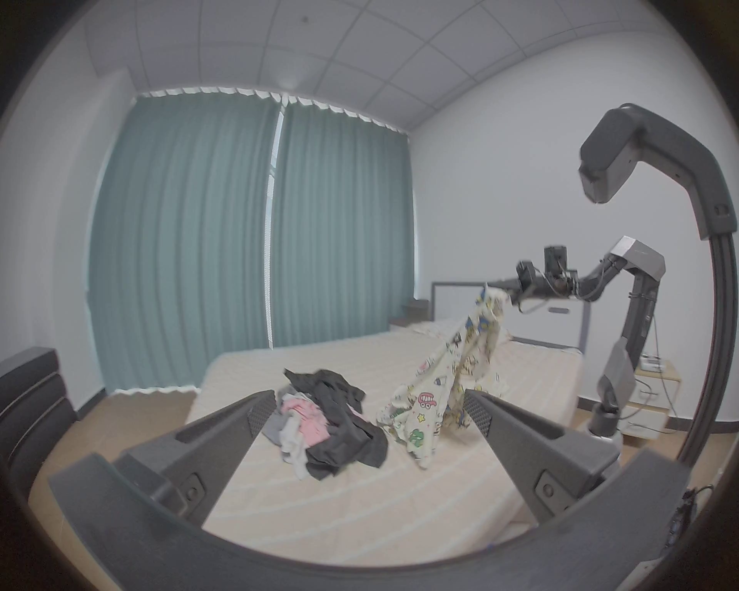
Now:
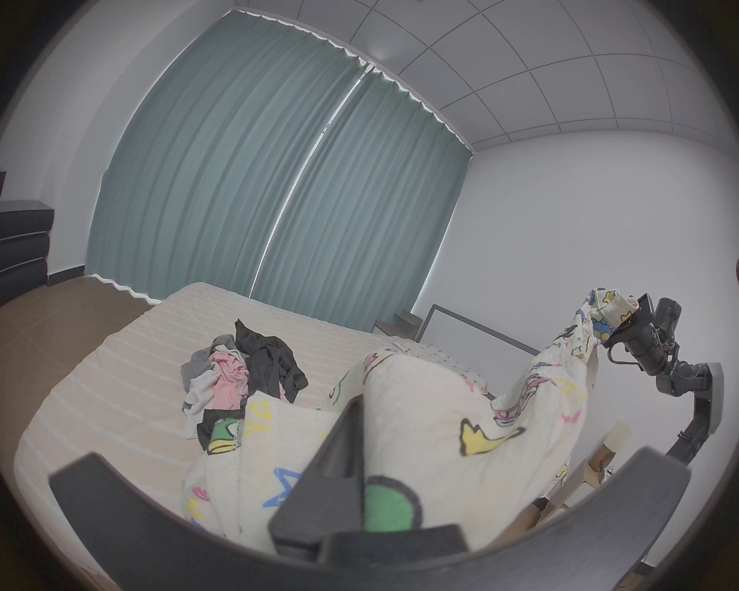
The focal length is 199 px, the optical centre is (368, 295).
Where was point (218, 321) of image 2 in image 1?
[263, 379]
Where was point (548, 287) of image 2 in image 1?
[523, 226]
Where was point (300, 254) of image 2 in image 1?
[299, 291]
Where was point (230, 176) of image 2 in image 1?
[207, 249]
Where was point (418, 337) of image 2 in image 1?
[431, 316]
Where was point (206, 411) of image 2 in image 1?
[306, 450]
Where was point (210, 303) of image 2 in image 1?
[245, 367]
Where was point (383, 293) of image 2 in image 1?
[384, 293]
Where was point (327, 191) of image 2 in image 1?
[298, 226]
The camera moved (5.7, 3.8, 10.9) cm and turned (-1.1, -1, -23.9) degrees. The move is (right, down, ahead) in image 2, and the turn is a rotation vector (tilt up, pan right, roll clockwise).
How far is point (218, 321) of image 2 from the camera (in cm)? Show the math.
Match in image 1: (263, 379)
Lens distortion: too large to triangulate
Depth ≈ 77.8 cm
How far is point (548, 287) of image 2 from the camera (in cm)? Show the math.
Match in image 1: (523, 226)
Lens distortion: too large to triangulate
Depth ≈ 111.3 cm
